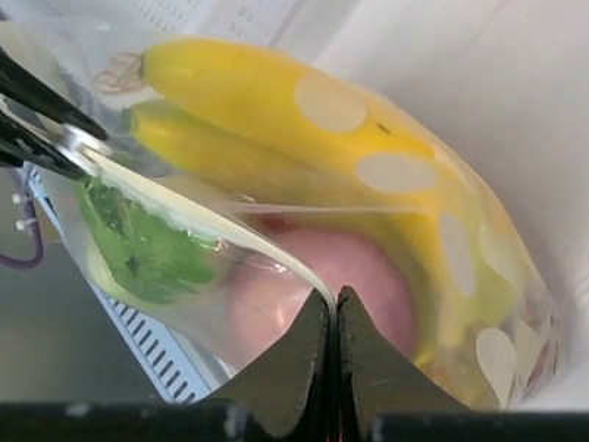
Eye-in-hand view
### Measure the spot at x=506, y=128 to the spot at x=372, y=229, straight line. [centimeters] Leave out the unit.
17.1

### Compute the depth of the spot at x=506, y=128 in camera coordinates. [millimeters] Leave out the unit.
344

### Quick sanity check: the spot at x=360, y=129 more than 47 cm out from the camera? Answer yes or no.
No.

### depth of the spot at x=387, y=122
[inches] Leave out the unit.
9.5

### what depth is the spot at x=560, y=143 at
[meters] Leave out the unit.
0.325

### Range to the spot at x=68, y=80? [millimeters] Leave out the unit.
218

